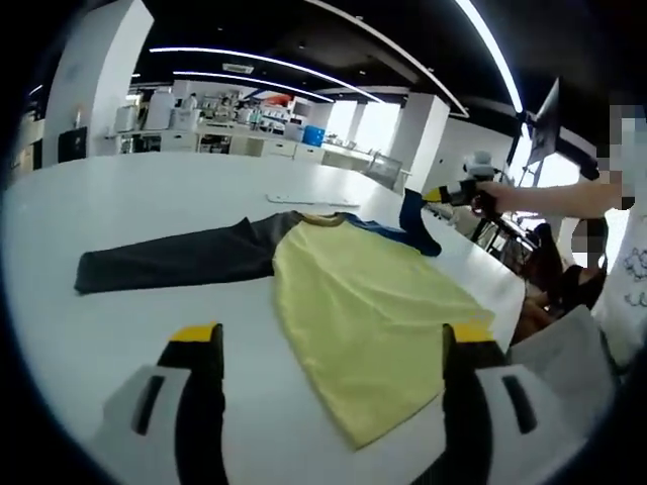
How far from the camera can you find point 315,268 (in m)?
0.320

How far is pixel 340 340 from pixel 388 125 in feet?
20.159

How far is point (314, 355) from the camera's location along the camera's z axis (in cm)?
19.4

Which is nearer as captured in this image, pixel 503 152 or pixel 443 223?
pixel 443 223

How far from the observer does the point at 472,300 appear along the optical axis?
1.149ft

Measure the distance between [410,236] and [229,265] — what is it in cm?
42.2

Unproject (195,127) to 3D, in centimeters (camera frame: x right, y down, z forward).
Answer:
(-146.7, -119.1, 172.8)

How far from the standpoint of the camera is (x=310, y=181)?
2.584 feet

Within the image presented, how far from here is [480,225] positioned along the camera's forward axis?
0.896 m

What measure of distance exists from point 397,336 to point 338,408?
0.415ft

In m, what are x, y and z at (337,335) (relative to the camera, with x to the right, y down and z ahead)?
(0.007, 0.111, 0.223)

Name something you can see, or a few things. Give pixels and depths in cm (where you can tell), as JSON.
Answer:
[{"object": "person", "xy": [618, 264]}, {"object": "blue sleeve", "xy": [414, 224], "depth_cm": 50.1}, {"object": "white table", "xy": [153, 202], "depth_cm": 34.6}, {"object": "yellow shirt", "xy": [369, 303], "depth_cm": 28.3}]

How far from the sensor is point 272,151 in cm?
224.2

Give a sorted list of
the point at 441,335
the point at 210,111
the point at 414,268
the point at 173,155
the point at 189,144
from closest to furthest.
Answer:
the point at 441,335 → the point at 414,268 → the point at 173,155 → the point at 189,144 → the point at 210,111

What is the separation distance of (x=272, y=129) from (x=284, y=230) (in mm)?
6477

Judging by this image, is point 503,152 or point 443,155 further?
point 443,155

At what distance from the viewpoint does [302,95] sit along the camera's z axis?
592.4cm

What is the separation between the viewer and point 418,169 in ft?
13.656
